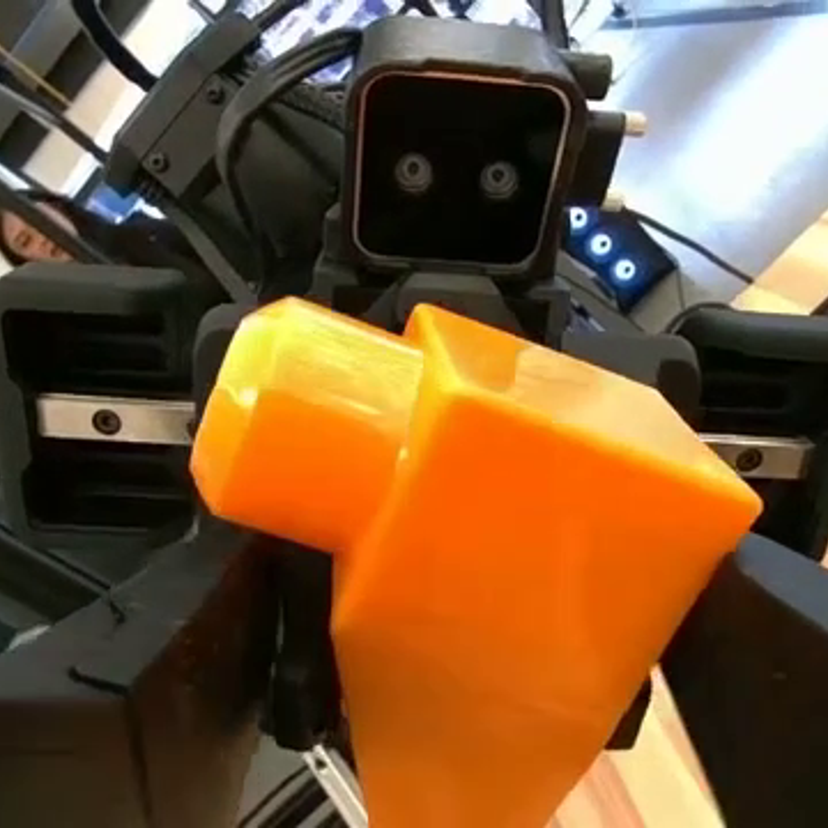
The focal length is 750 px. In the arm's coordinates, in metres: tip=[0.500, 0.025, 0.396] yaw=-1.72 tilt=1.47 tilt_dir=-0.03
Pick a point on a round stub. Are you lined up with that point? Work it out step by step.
Round stub: pixel (290, 426)
Where the gripper would land if lowered straight down: right of the image
Offset right in the image ≈ 0.009 m (measured parallel to the ground, though from here the point appears left of the landing spot)
Offset up in the image ≈ -0.019 m
Image right, in the arm's axes = (cos(yaw), sin(yaw)) = (cos(-1.72), sin(-1.72)) = (-0.149, -0.989)
Image up, in the arm's axes = (-sin(yaw), cos(yaw)) = (0.989, -0.149)
Move = offset right * image right + offset up * image up = 0.009 * (-0.149, -0.989) + (-0.019) * (0.989, -0.149) = (-0.020, -0.006) m
Goal = tip + move = (0.500, 0.025) + (-0.020, -0.006) = (0.480, 0.019) m
Length of the move = sqrt((-0.020)^2 + (-0.006)^2) = 0.021 m
Lined up (within 0.02 m)? 0.021 >= 0.02, so no
